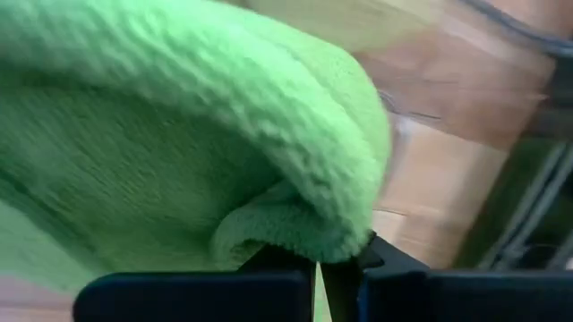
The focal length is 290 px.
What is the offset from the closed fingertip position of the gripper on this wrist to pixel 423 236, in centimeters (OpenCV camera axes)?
(7.3, 2.9, 7.4)

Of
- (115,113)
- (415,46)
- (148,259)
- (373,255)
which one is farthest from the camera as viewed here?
(415,46)

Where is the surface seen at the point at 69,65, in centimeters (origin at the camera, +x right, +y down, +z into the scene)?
(-5.6, -2.4, 7.3)

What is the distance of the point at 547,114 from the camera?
0.561 feet

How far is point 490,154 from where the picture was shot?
174 mm

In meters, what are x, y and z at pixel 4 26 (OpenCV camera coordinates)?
(-0.068, -0.032, 0.069)

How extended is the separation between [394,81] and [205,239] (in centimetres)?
11.4

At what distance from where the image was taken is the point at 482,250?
19.0cm

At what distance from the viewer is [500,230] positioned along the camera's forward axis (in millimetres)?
183

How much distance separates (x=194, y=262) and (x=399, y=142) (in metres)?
0.117

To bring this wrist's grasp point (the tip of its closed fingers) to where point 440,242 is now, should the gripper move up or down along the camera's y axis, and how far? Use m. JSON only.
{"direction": "down", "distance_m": 0.034}

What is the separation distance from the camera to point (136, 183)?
0.327 feet

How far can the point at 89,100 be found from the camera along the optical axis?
0.086 m

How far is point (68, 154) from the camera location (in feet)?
0.306

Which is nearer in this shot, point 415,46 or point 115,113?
point 115,113

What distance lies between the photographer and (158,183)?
0.331 feet

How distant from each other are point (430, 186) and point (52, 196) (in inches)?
7.09

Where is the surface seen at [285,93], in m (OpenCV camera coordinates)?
(-0.001, -0.017, 0.072)

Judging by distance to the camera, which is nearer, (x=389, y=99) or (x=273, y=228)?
(x=273, y=228)

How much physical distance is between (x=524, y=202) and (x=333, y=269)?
16.1 centimetres

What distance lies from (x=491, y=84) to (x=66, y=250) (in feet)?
0.711

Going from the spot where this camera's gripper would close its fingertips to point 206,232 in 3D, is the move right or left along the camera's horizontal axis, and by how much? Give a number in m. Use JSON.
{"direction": "left", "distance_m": 0.043}

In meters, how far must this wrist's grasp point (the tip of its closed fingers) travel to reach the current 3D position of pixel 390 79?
0.079

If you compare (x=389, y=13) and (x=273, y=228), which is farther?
(x=389, y=13)

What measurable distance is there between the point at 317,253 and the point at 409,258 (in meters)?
0.021

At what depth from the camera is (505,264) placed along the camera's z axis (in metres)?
0.185

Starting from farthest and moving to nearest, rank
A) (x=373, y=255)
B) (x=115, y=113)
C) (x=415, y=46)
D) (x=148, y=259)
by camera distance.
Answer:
(x=415, y=46) → (x=148, y=259) → (x=115, y=113) → (x=373, y=255)
